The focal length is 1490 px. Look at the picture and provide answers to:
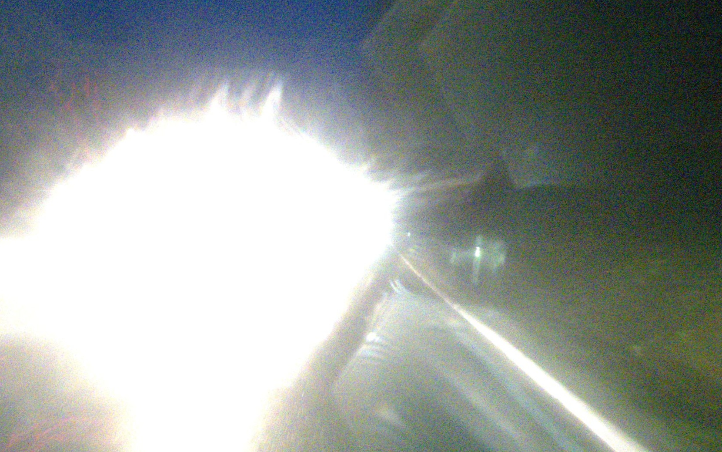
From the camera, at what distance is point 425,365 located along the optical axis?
47.2 feet

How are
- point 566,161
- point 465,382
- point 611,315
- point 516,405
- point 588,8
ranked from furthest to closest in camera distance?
point 566,161, point 588,8, point 611,315, point 465,382, point 516,405

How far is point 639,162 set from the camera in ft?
106

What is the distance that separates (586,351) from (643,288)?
3.22 m

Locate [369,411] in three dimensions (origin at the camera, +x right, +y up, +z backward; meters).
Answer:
(0.06, -1.37, -11.06)

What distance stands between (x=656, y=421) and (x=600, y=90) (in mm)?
27839

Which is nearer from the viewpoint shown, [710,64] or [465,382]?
[465,382]

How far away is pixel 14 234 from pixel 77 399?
20865mm

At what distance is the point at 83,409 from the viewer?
434 inches

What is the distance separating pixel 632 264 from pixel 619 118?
1516 centimetres

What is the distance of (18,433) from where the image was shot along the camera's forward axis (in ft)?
32.0

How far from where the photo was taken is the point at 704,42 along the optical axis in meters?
24.5

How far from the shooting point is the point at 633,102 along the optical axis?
32717 millimetres

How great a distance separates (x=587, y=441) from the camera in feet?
31.3

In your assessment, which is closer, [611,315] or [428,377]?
[428,377]

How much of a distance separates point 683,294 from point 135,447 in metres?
8.25

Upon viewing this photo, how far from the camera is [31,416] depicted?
10424mm

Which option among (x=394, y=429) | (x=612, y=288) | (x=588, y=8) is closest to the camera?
(x=394, y=429)

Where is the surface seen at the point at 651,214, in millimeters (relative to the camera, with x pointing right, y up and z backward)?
(4842, 182, -24823)

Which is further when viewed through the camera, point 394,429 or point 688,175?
point 688,175

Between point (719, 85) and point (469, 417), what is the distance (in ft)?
43.3

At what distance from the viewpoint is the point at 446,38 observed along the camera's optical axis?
53.3m

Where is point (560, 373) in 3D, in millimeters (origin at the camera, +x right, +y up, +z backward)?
(1690, -1234, -12598)
